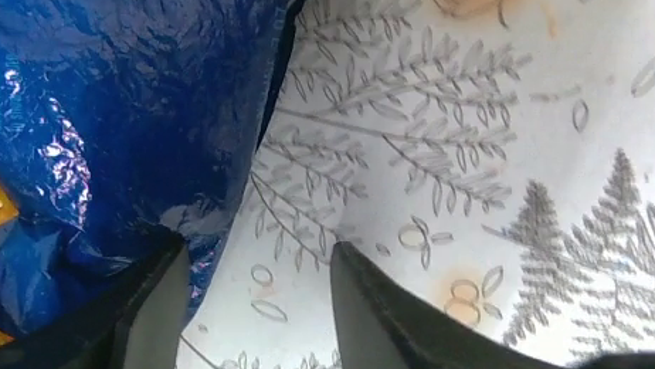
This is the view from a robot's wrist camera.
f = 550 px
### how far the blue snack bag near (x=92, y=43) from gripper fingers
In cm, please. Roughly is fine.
7

